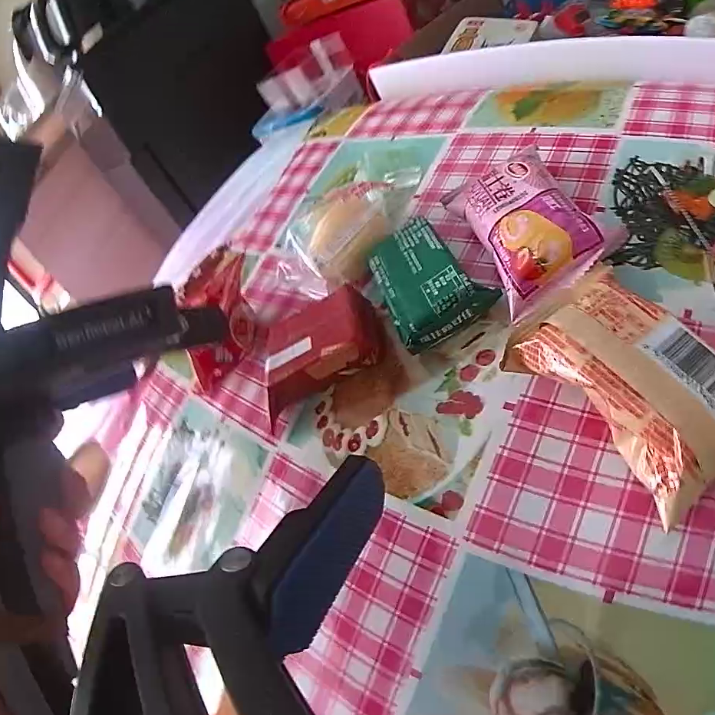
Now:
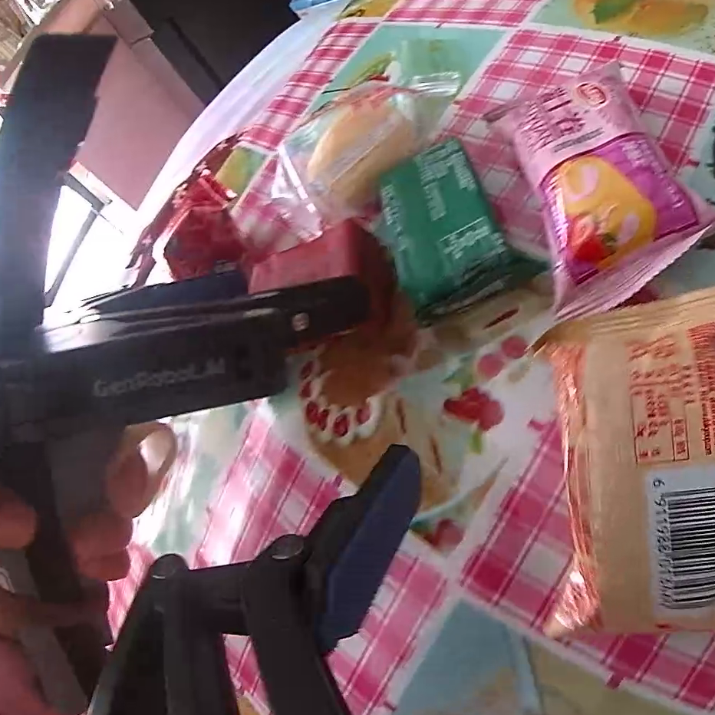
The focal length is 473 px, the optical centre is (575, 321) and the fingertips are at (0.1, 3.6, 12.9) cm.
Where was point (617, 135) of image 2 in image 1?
[538, 192]
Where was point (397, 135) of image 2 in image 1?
[377, 220]
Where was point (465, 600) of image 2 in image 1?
[471, 553]
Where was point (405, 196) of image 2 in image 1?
[389, 261]
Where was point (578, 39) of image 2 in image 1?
[504, 135]
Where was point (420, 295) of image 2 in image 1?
[409, 326]
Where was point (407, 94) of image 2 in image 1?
[380, 189]
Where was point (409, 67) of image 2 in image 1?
[373, 172]
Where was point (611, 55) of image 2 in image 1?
[530, 142]
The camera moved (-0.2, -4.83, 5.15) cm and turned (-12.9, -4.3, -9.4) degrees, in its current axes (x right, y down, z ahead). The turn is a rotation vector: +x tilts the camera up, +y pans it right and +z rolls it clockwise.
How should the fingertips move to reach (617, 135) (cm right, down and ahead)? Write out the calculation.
Match in image 1: (538, 192)
Lens distortion: too large to triangulate
Depth ≈ 15.6 cm
Right of the camera ≈ 1.5 cm
Down from the camera ≈ -6.5 cm
Offset = (right, down, depth) − fingertips = (1.5, -6.5, 15.6) − (0.1, 3.6, 12.9) = (1.4, -10.1, 2.7) cm
Between the fingers? no
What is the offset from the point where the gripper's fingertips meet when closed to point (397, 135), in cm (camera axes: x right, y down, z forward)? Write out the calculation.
Match in image 1: (377, 220)
Lens distortion: too large to triangulate
Depth ≈ 18.2 cm
Right of the camera ≈ -7.6 cm
Down from the camera ≈ -8.0 cm
Offset = (right, down, depth) − fingertips = (-7.6, -8.0, 18.2) − (0.1, 3.6, 12.9) = (-7.7, -11.6, 5.3) cm
Between the fingers? no
